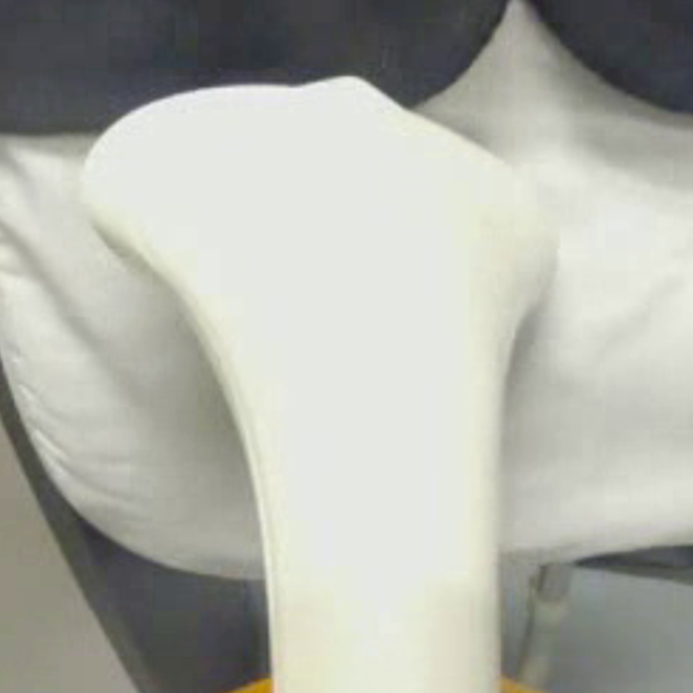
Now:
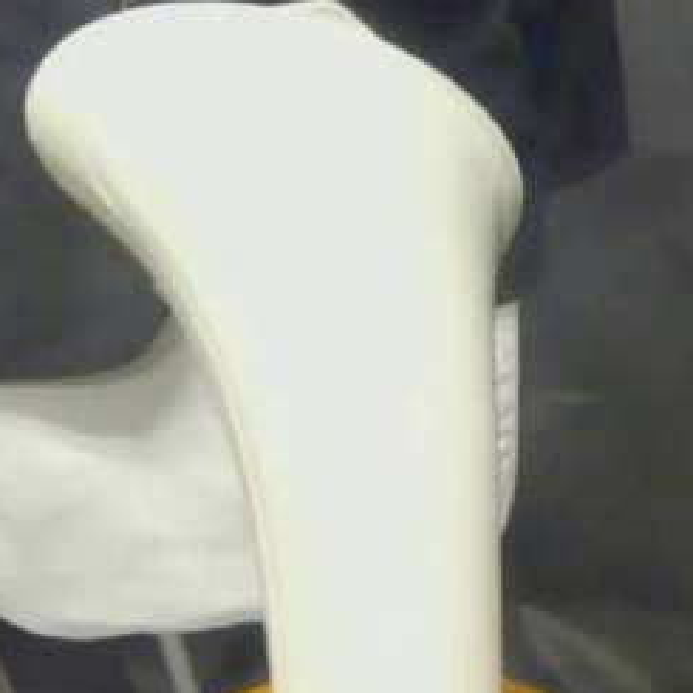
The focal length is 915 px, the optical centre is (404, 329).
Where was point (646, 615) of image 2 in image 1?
out of view
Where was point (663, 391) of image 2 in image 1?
out of view
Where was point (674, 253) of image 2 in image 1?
out of view
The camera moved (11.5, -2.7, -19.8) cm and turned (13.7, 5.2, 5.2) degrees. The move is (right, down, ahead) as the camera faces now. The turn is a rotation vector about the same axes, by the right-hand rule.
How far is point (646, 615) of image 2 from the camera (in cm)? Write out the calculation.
Match in image 1: out of view, so can't triangulate
Estimated depth: about 126.3 cm
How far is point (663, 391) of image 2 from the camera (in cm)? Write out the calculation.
Match in image 1: out of view, so can't triangulate
Estimated depth: about 112.5 cm
